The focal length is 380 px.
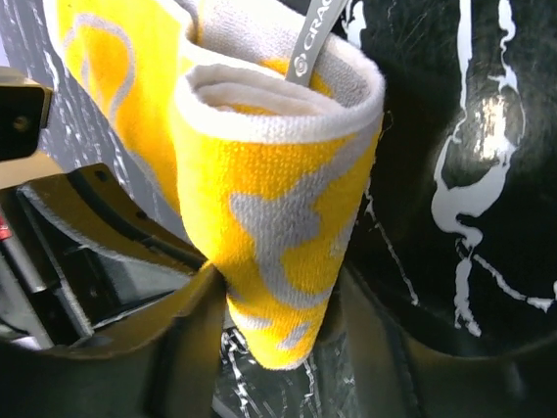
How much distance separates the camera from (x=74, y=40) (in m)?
0.264

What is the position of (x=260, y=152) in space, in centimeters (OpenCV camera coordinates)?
(-0.4, -1.3, 8.8)

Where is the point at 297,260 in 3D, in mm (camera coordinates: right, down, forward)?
(6, 16, 116)

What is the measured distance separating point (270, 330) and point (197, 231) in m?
0.052

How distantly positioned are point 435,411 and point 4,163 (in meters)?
0.227

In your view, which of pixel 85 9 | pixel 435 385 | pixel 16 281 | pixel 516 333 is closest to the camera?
pixel 435 385

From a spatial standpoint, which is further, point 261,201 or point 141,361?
point 261,201

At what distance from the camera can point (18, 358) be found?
4.0 centimetres

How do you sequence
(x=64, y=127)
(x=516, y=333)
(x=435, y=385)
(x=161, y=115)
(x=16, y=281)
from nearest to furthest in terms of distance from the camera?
(x=435, y=385)
(x=516, y=333)
(x=16, y=281)
(x=161, y=115)
(x=64, y=127)

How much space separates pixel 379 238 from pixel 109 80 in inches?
7.92

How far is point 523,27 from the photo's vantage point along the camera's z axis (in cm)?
8.7

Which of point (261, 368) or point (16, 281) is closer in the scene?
point (16, 281)

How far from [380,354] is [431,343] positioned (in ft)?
0.078

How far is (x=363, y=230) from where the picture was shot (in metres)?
0.141

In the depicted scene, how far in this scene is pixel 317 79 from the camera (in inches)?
5.15

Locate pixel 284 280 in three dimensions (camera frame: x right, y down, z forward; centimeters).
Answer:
(0.2, 2.3, 12.3)

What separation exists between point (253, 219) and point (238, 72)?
44 millimetres

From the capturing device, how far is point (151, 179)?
0.794 feet

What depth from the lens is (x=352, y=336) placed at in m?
0.131

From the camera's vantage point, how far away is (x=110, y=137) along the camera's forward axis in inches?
13.00

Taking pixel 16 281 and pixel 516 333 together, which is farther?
pixel 16 281

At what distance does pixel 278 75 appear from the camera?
0.139 m

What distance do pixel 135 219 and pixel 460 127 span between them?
0.165 m
